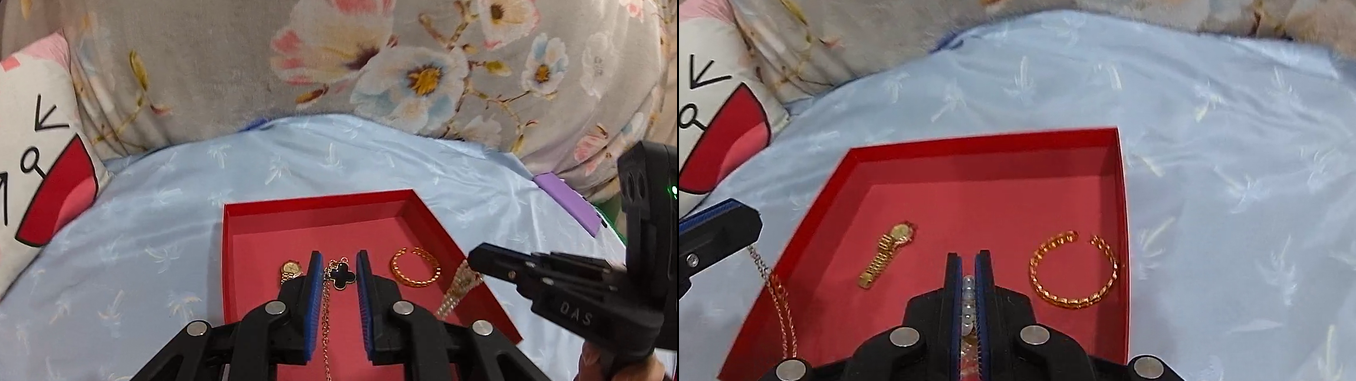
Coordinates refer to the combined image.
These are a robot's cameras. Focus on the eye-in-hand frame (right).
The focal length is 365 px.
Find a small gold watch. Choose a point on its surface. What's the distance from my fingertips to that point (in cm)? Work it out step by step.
Where the fingertips would meet: pixel (972, 275), depth ≈ 12.9 cm
Small gold watch: pixel (887, 253), depth ≈ 28.2 cm
Forward = object depth - fingertip depth = 28.2 - 12.9 = 15.3 cm
Right of the fingertips ≈ -6.7 cm
Down from the fingertips ≈ 2.6 cm
Total distance = sqrt(forward^2 + right^2 + down^2) = sqrt(15.3^2 + (-6.7)^2 + 2.6^2) = 16.9 cm
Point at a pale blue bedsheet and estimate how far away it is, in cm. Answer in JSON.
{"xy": [1261, 191], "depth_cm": 21.4}
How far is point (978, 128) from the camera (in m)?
0.35
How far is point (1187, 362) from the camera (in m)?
0.16
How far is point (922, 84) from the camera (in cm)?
42.6
